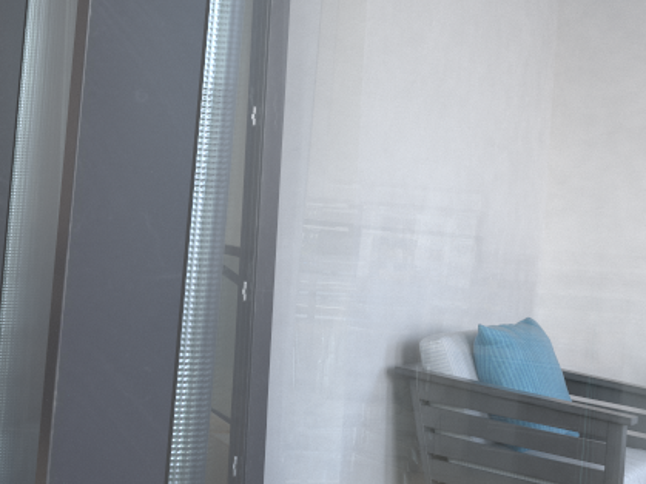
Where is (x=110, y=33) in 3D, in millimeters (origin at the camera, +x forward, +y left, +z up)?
(1382, 213, 210)

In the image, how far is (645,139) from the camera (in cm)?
67

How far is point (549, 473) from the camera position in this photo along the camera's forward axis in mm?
735

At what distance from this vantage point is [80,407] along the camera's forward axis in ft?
4.56

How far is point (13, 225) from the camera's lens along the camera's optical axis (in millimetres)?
2524

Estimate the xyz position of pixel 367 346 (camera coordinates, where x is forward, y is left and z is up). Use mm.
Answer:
(976, -32, -74)

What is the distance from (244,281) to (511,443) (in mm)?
510

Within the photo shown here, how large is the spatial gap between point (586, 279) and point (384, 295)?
261 mm

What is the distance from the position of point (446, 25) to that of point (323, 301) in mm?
265

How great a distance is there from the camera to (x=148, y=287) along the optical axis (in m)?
1.41

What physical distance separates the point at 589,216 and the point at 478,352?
0.14 metres

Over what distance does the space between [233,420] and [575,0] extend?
2.03 ft

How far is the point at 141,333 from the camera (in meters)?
1.41

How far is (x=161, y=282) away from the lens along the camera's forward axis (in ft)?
4.64

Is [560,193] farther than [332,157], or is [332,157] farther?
[332,157]

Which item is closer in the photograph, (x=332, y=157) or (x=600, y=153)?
(x=600, y=153)

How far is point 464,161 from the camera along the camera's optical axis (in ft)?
2.80

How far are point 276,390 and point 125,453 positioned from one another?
0.32 m

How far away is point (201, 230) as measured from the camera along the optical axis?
1387 mm

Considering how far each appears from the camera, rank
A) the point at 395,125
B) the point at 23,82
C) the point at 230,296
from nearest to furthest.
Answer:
the point at 395,125
the point at 230,296
the point at 23,82

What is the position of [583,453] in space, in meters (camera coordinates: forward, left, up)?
(0.70, -0.13, -0.11)

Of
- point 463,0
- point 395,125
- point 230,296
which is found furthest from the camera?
point 230,296

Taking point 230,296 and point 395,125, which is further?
point 230,296
